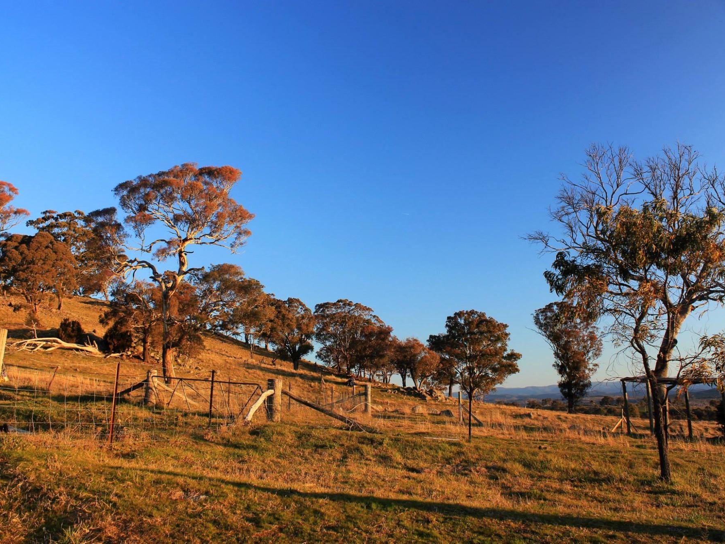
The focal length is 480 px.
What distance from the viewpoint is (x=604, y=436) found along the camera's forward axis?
17410mm

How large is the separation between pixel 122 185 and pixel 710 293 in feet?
102

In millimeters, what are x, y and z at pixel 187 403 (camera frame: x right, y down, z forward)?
(-5885, 4412, 15830)

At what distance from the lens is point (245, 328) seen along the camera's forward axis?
34.0 meters

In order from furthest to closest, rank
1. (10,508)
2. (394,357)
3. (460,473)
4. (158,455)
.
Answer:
(394,357), (460,473), (158,455), (10,508)

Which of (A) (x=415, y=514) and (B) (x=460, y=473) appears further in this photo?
(B) (x=460, y=473)

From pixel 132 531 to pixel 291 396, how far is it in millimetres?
11247

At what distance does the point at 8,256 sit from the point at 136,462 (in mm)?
31874

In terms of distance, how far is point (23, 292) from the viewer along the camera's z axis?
33.6 metres

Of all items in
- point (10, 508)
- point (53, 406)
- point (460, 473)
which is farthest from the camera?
point (53, 406)

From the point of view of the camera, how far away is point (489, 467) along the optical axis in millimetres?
11868

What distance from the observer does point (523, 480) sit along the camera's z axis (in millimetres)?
10815

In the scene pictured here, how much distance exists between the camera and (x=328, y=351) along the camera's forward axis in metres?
60.0

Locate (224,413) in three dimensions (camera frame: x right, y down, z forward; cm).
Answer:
(-454, 466, 1555)

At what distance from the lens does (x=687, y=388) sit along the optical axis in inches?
444

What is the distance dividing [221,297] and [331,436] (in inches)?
812

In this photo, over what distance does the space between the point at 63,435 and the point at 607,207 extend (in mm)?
13730

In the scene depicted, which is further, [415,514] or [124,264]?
[124,264]

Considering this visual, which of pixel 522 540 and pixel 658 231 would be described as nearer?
pixel 522 540

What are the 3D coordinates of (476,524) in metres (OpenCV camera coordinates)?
(1.61, 3.58, 6.79)

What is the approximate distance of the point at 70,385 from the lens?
17.5 meters

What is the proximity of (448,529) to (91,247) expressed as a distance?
122 feet

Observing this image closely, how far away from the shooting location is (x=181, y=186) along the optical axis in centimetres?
3042
